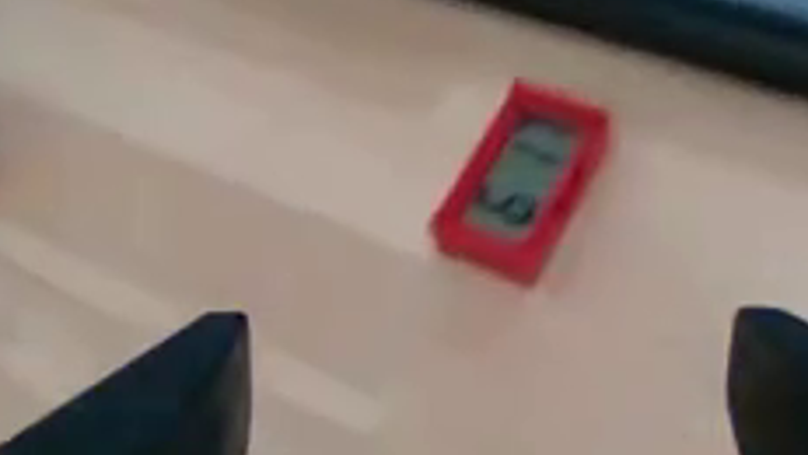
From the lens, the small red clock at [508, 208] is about thirty-five centimetres away.
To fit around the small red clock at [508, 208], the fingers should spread four centimetres.
